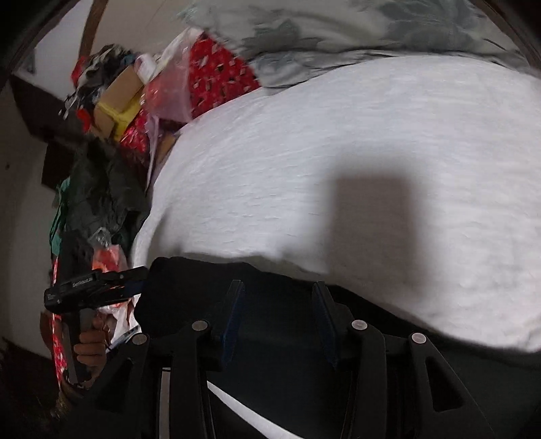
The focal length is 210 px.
Estimate how far from the lens the spot at (416, 166) is. (Unit: cm) No need to be exact. Reply in plain English. Around 14 centimeters.
what is distance of the spot at (303, 134) to the camera
(Unit: cm) No need to be exact. Reply in plain English. Roughly 23 centimeters from the viewpoint.
How far does the spot at (161, 112) lie from the point of view of this shot in cm? No need to be exact. Reply in plain English. The camera is 56 centimeters from the spot at (161, 112).
What's the distance to the spot at (353, 99) from the camera position in cm? No need to be exact. Reply in plain English. I'd estimate 20 centimeters.
Distance of the spot at (102, 298) relative to the spot at (303, 134) in cm? No need to be exact. Reply in plain English. Estimated: 32 centimeters.
Nearer to camera: the spot at (393, 367), or the spot at (102, 298)? Reply in plain English. The spot at (393, 367) is in front.
